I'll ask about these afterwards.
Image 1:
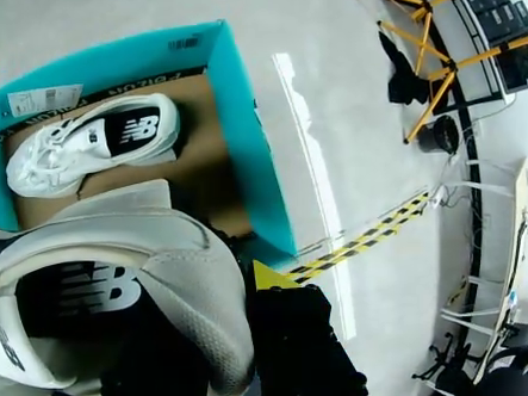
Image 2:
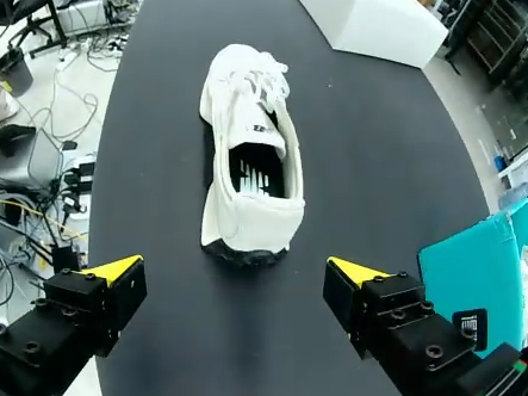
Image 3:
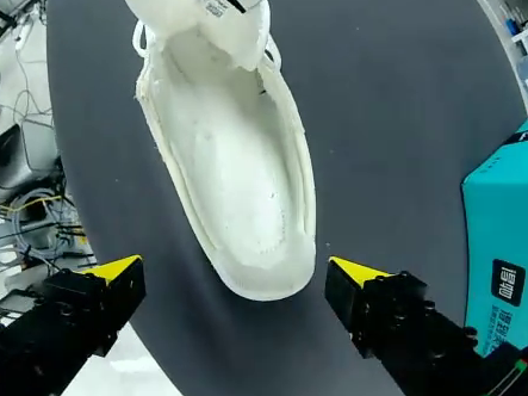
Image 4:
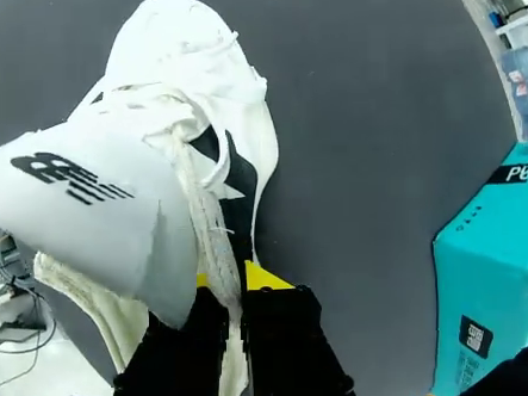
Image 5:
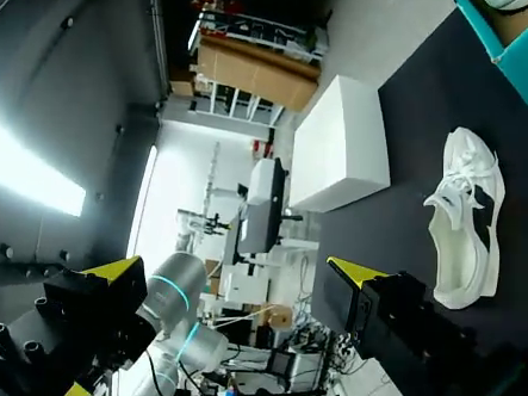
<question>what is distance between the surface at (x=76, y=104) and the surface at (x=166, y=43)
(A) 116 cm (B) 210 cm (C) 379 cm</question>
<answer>B</answer>
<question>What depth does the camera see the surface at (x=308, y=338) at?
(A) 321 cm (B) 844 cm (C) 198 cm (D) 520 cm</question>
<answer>C</answer>
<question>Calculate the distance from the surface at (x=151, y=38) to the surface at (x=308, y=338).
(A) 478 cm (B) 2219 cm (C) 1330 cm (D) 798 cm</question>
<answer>A</answer>
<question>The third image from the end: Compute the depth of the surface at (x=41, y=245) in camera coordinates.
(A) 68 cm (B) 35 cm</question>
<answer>A</answer>
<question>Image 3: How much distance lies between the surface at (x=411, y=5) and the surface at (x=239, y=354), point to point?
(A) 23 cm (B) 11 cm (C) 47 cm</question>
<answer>C</answer>
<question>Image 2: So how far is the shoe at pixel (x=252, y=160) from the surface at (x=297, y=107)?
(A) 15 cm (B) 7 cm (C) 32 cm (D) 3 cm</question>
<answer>A</answer>
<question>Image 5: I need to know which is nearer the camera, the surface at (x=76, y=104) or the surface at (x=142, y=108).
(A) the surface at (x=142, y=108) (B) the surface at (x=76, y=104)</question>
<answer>B</answer>
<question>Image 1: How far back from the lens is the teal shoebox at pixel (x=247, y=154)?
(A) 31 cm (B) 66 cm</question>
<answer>A</answer>
